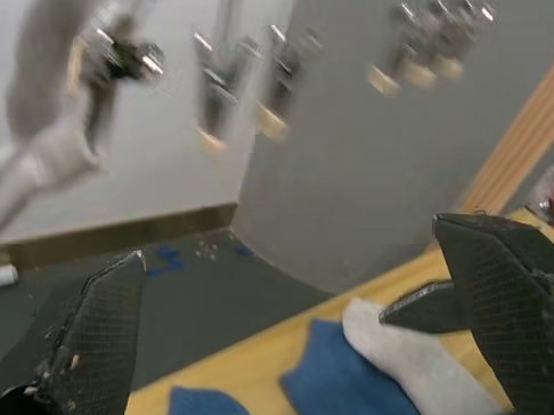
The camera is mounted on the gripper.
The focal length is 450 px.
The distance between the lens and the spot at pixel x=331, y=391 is 32.6 centimetres.
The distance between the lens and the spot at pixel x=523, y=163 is 49.5 centimetres.
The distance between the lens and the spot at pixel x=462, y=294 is 9.6 centimetres.
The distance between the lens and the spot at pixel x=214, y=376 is 30.4 centimetres.
